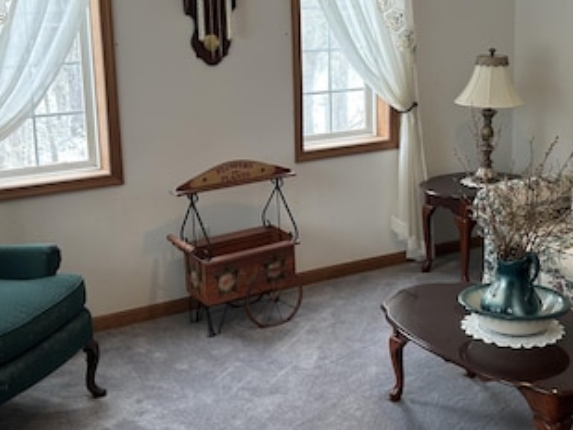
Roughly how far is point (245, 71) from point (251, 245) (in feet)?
2.96

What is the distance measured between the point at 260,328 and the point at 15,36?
1786 millimetres

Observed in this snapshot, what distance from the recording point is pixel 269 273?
424 cm

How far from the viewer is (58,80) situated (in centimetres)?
411

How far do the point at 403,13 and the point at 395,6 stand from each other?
62mm

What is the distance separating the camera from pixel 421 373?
3.69m

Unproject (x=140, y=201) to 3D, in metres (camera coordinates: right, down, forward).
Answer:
(-0.72, -0.07, 4.31)

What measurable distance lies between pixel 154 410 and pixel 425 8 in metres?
2.72

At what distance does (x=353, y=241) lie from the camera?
4.95 metres

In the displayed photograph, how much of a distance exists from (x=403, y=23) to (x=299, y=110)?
30.6 inches

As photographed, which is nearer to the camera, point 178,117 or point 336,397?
point 336,397

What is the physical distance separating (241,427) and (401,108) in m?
2.16

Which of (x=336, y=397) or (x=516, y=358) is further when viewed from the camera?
(x=336, y=397)

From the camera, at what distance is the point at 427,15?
191 inches

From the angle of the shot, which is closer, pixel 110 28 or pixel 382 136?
pixel 110 28

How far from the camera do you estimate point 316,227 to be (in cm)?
481

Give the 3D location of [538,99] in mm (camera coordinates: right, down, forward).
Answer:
(1559, -714, 5109)

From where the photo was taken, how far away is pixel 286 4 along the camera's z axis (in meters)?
4.44

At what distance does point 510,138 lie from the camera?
17.4 feet

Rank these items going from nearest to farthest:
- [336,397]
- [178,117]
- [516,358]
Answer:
[516,358], [336,397], [178,117]

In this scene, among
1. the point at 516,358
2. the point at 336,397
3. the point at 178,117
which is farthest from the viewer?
the point at 178,117

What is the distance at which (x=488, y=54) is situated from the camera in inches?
183

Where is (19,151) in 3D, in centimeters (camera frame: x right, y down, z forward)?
(-125, -31, 411)
